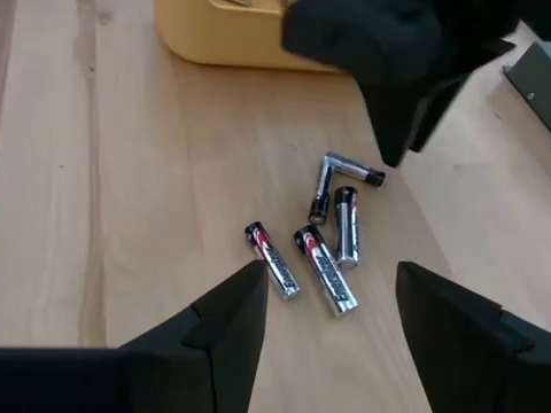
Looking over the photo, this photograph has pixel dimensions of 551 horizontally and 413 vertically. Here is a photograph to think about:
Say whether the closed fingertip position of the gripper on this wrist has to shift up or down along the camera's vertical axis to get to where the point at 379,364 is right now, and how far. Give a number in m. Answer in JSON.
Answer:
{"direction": "down", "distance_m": 0.056}

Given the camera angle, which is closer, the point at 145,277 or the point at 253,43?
the point at 145,277

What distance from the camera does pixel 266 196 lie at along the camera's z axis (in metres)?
0.21

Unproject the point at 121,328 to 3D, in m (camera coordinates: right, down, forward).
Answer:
(-0.065, 0.052, 0.160)

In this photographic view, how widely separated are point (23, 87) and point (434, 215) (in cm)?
25.9

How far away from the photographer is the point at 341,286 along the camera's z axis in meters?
0.18

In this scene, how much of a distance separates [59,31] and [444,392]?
0.30 meters

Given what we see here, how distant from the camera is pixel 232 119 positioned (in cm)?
24.3

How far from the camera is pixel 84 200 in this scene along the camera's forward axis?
0.19 m

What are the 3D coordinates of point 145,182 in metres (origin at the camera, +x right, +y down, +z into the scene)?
(-0.069, -0.012, 0.202)

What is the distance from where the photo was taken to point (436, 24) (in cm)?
12.2

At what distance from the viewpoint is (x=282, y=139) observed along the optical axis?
0.796ft

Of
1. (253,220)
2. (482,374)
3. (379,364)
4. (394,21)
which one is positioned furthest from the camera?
(253,220)

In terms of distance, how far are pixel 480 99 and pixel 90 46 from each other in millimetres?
317

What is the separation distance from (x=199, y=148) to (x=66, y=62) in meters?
0.10

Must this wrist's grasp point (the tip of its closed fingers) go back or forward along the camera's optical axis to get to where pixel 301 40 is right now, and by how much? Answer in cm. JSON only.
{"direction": "forward", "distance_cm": 2.5}

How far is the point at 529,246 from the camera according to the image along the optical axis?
23.7 centimetres

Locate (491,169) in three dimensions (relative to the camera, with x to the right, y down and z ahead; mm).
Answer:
(166, -29, 274)

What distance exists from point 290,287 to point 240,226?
0.04m

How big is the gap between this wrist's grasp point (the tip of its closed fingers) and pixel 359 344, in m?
0.09

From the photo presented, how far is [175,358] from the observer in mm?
46

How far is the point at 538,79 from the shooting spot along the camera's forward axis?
0.33 metres

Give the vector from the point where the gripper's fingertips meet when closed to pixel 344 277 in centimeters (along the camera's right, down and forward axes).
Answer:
(2.0, 1.8, 8.7)

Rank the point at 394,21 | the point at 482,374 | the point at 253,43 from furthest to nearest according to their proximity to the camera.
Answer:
1. the point at 253,43
2. the point at 394,21
3. the point at 482,374

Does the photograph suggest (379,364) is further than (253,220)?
No

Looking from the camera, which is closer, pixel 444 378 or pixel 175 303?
pixel 444 378

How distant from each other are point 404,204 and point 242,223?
10.6 centimetres
